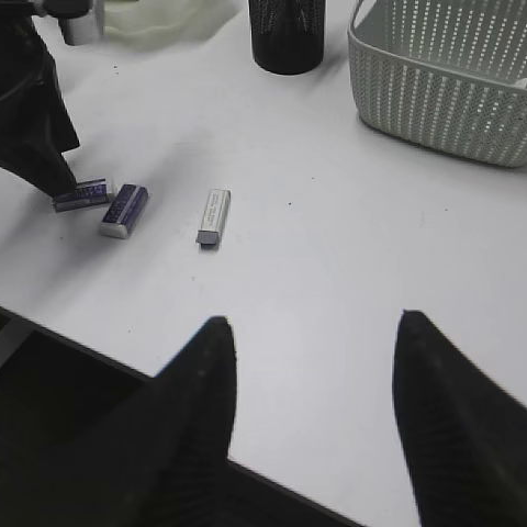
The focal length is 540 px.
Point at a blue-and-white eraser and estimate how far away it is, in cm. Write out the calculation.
Position in the image: (121, 216)
Edge pixels: (111, 236), (137, 185)
Apparent size = √((137 - 111)² + (236 - 185)²) = 57 px
Actual size ≈ 4.8 cm
Depth = focal length × actual size / apparent size = 540 × 4.8 / 57 = 45.5 cm
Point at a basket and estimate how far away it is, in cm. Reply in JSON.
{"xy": [475, 79], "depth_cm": 40.8}
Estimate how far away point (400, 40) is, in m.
0.548
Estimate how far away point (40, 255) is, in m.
0.407
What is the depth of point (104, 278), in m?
0.395
